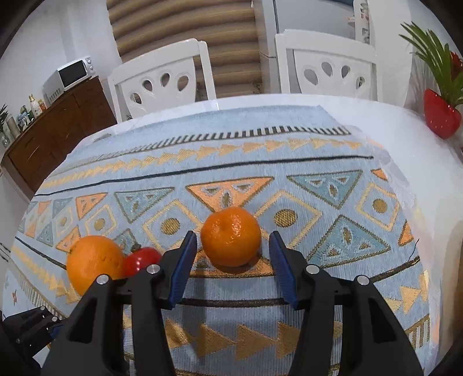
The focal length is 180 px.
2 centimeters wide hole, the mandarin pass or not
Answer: No
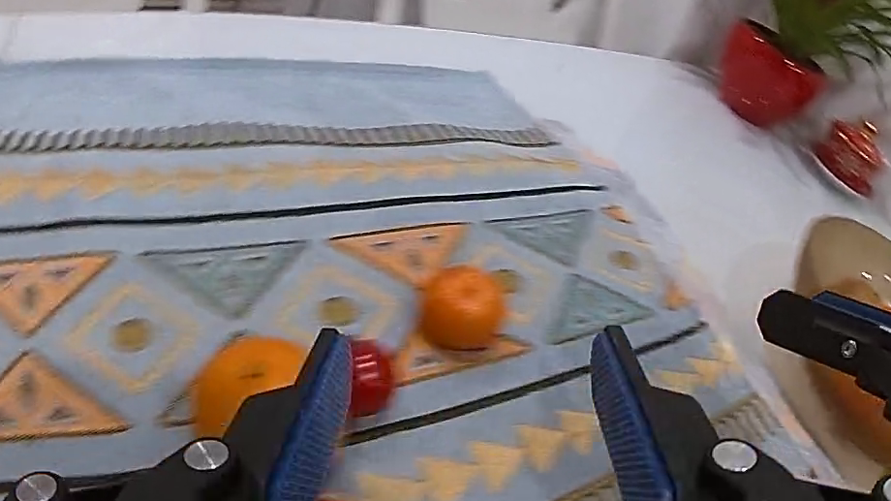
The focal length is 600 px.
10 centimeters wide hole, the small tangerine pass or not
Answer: Yes
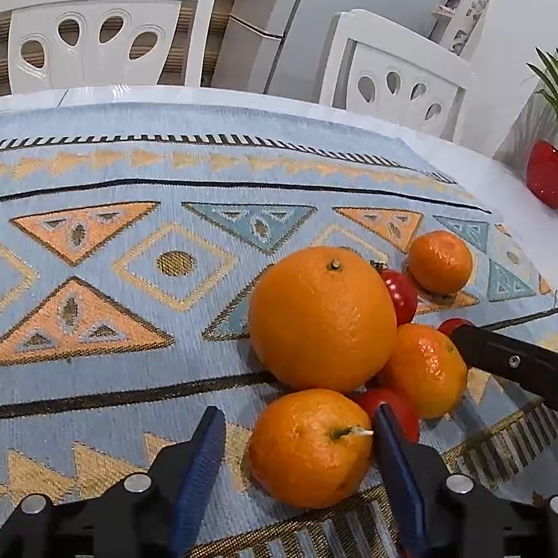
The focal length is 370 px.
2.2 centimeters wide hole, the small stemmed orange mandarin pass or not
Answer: No
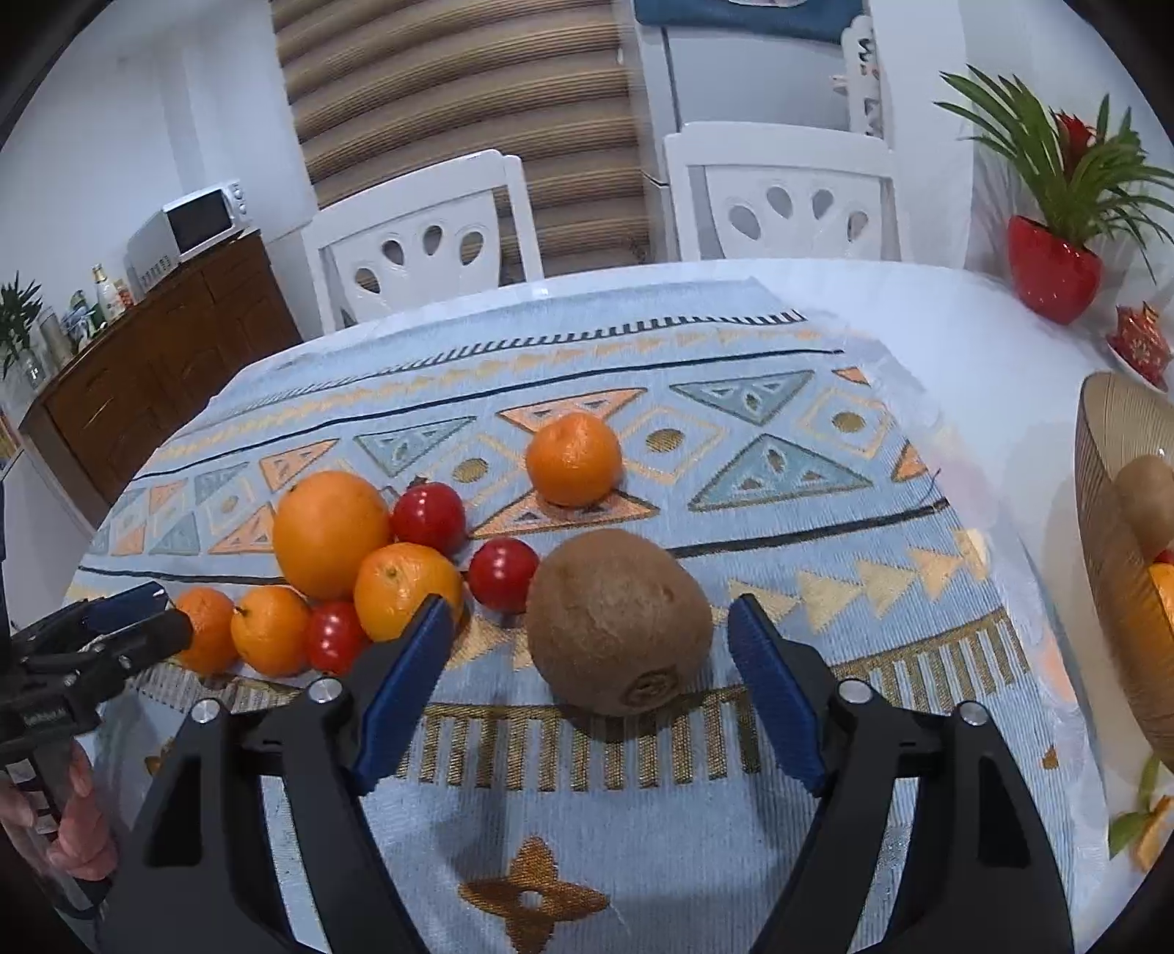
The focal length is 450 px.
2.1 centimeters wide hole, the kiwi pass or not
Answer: No
